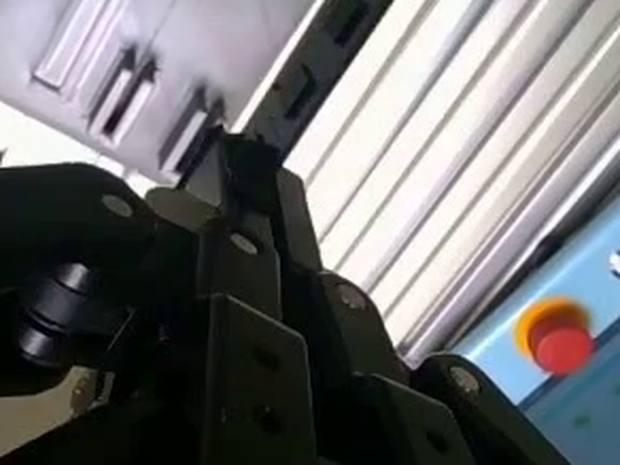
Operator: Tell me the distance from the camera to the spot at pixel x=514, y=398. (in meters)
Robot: About 0.447 meters from the camera.
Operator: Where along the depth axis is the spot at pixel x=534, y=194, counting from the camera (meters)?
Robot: It's about 0.431 meters away.
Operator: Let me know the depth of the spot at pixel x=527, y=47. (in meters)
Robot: Its depth is about 0.393 meters.
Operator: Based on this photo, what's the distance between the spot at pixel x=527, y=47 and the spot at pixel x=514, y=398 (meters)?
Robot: They're about 0.178 meters apart.
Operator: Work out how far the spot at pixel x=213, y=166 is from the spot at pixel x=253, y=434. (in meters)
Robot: 0.082 meters or so.
